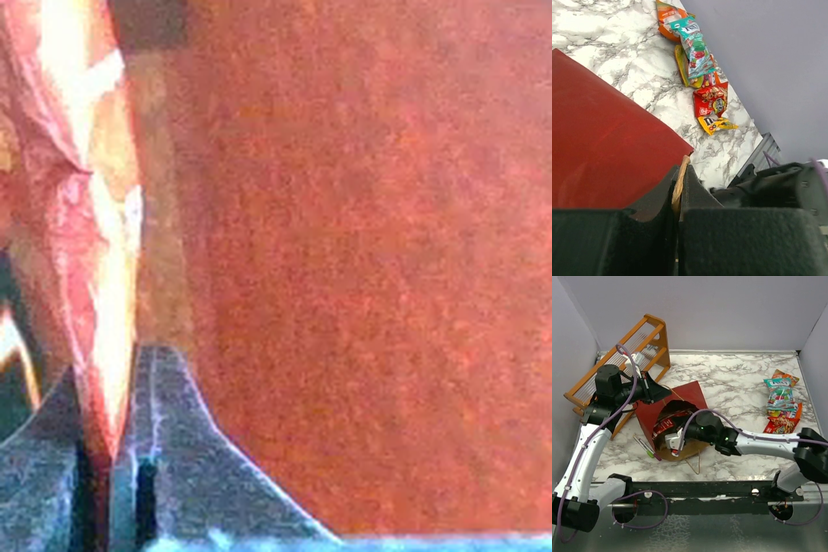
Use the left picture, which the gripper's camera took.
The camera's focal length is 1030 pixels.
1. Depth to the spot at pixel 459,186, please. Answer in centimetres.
Close to 21.5 cm.
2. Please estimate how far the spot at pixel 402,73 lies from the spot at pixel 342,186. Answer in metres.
They're about 0.052 m apart.
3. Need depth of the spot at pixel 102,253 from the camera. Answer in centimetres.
Close to 10.8 cm.
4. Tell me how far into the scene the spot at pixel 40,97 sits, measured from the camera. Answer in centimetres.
Estimated at 10.5 cm.
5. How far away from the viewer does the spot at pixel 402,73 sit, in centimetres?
It's about 21.7 cm away.
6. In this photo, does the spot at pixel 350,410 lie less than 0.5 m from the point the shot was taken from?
Yes
